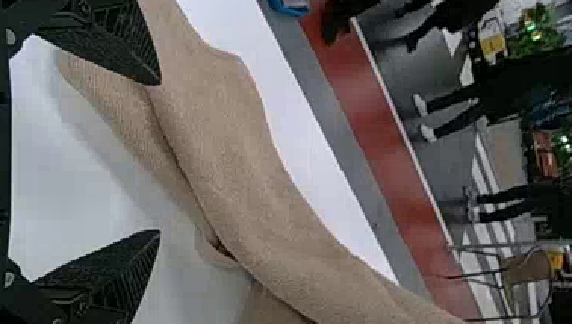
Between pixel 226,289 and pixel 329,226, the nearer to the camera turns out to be pixel 226,289.
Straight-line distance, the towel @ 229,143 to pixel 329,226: 18.9 centimetres.
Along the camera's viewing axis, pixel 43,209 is 20.8 centimetres out.
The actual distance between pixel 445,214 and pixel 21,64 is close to 372.6 centimetres.
